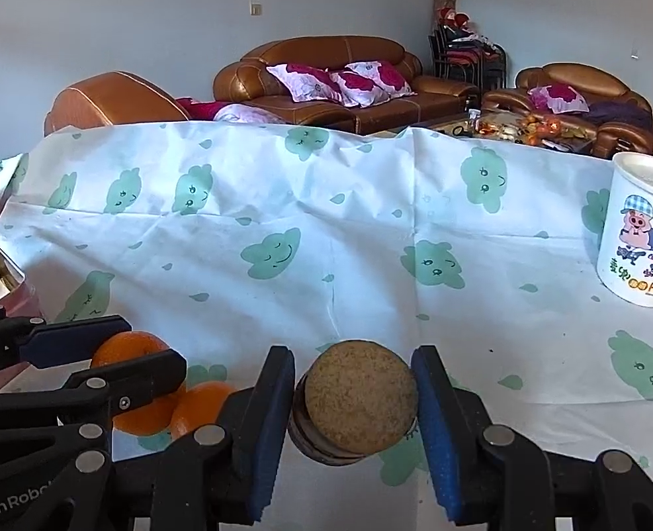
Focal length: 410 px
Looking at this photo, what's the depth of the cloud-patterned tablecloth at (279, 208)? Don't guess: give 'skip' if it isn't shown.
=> I'd estimate 14.6 in.
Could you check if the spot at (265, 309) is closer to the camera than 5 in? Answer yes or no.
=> no
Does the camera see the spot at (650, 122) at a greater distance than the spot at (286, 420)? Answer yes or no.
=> yes
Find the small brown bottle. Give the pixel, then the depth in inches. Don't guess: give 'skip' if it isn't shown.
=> skip
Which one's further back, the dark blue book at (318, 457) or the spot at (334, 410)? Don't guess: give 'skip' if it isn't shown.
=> skip
